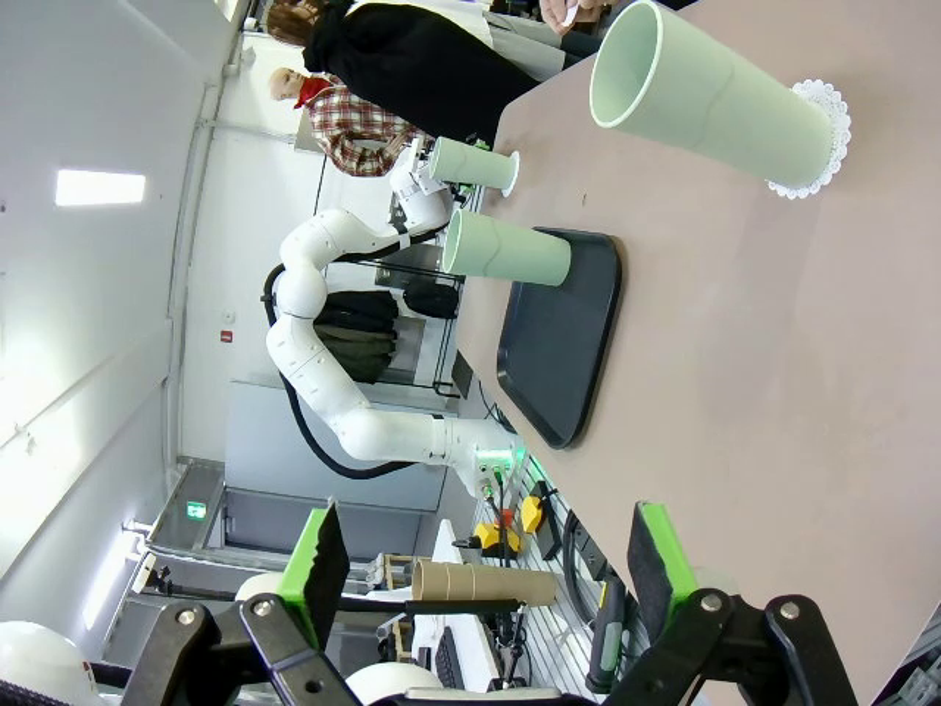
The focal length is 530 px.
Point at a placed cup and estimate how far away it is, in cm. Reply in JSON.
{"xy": [485, 246], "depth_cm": 65.0}
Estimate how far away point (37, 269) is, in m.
1.989
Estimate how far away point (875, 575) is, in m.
0.225
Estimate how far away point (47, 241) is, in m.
2.033
